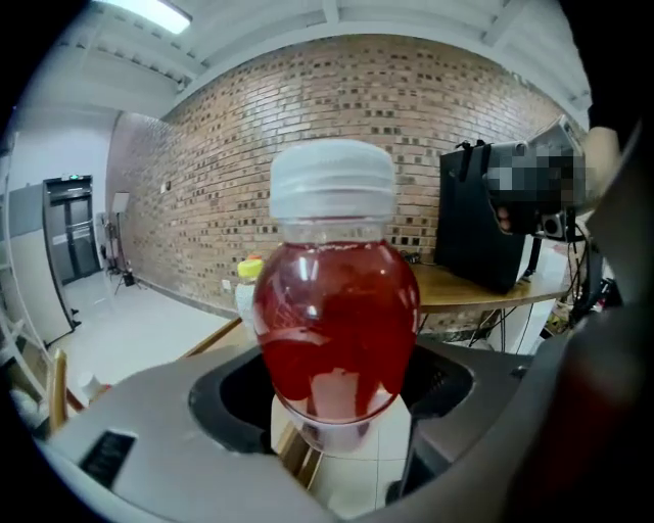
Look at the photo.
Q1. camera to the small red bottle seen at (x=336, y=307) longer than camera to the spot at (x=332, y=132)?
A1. No

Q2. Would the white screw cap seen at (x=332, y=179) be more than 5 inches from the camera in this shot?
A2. No

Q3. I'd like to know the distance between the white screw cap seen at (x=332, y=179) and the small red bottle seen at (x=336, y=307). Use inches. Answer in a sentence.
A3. The small red bottle seen at (x=336, y=307) lies at a distance from the white screw cap seen at (x=332, y=179) of about 2.0 inches.

